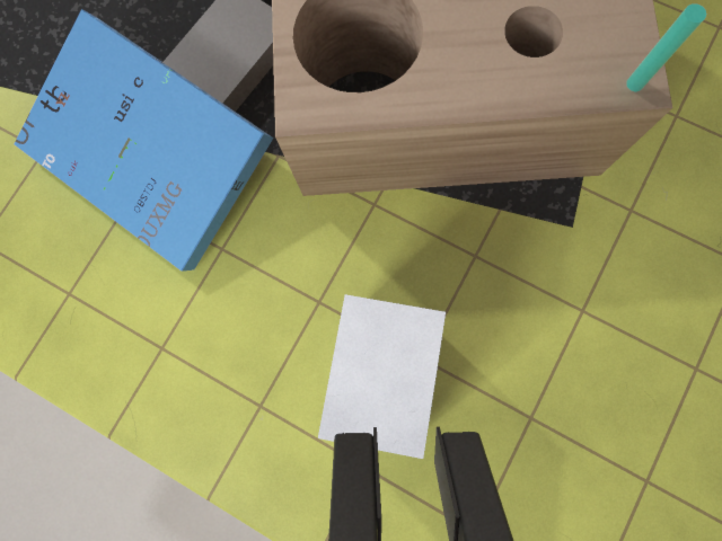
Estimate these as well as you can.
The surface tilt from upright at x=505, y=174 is 0°.
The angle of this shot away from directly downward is 11°.
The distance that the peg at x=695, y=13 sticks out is 4.0 centimetres.
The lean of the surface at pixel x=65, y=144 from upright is 72°.
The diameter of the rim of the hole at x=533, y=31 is 2.2 centimetres.
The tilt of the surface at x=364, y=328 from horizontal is 0°.
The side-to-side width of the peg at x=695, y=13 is 0.6 centimetres.
